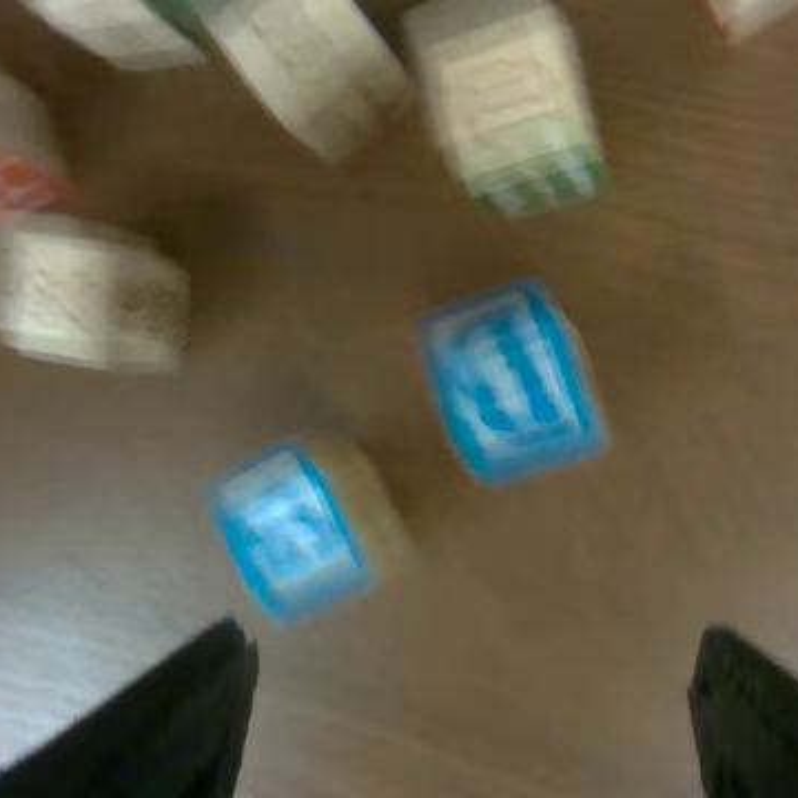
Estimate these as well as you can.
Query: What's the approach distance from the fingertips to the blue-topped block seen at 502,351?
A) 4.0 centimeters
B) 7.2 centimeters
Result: B)
